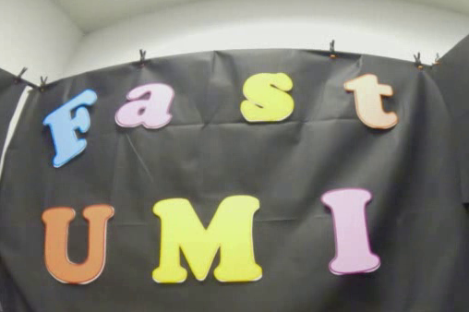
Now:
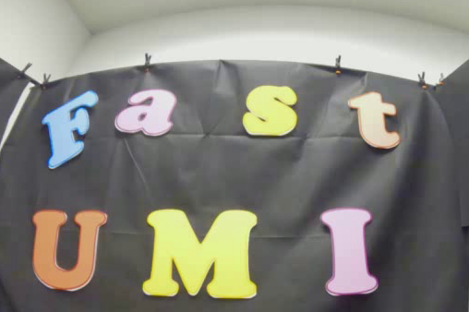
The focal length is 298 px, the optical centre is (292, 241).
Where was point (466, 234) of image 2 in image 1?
[468, 211]
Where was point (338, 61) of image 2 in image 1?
[332, 45]
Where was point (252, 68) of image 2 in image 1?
[247, 57]
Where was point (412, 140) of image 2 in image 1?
[410, 119]
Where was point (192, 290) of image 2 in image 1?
[200, 275]
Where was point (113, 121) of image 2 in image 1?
[113, 117]
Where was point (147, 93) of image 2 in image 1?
[144, 88]
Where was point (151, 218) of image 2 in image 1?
[157, 208]
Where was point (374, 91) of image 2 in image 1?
[369, 74]
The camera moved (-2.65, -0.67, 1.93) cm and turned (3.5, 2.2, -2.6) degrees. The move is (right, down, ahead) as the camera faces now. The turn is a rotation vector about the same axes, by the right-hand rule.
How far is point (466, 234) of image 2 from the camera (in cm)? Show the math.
In image 1: (468, 211)
Lens distortion: too large to triangulate
Estimated depth ≈ 94.6 cm
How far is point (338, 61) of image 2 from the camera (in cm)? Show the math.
In image 1: (332, 45)
Lens distortion: too large to triangulate
Estimated depth ≈ 111.8 cm
